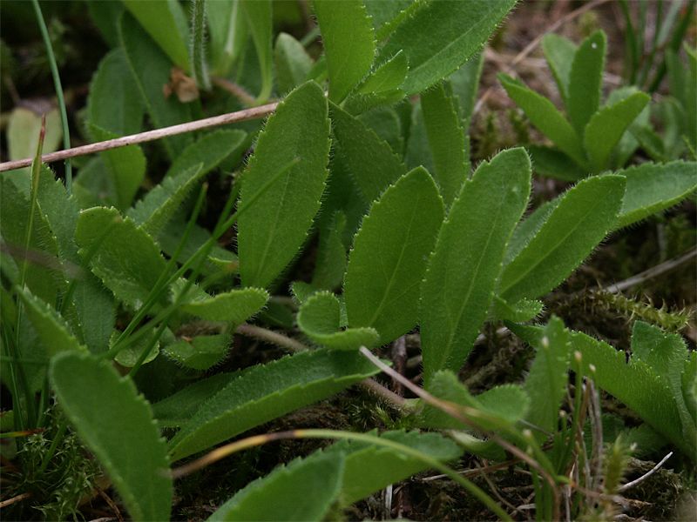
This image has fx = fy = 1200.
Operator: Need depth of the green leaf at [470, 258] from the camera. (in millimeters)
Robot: About 144 mm.
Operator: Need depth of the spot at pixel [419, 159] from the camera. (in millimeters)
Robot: About 175 mm.
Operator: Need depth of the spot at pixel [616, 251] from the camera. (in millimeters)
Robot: About 186 mm.
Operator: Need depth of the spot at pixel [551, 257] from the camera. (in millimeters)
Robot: About 150 mm.
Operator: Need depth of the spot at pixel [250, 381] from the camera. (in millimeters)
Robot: About 143 mm.
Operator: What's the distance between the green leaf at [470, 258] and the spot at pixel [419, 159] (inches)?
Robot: About 1.3 in.
